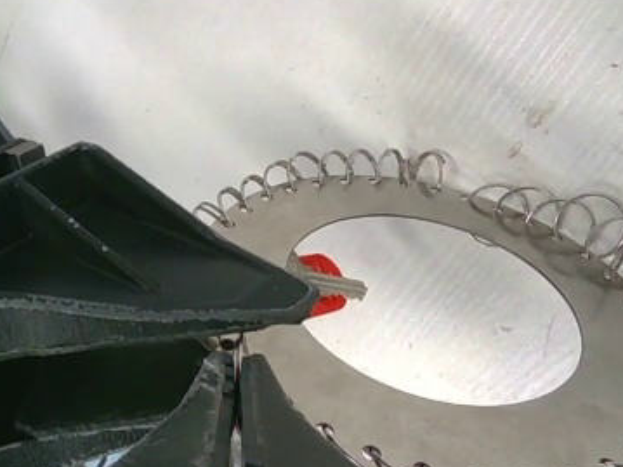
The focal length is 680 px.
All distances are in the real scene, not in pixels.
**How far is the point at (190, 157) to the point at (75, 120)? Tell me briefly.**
Best guess: 9.7 cm.

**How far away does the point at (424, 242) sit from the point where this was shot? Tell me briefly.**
I'd say 27.5 cm.

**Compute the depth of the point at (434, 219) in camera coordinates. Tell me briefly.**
Approximately 27.2 cm.

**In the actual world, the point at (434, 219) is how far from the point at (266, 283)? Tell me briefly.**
Looks like 13.2 cm.

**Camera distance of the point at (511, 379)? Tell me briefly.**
Looks like 25.8 cm.

